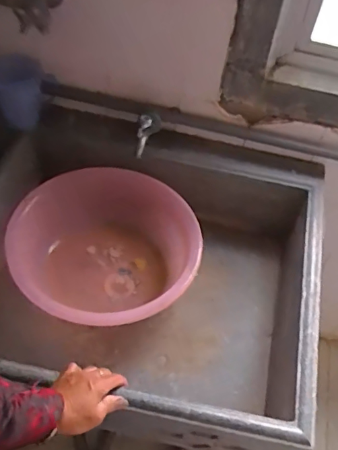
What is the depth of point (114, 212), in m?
0.895
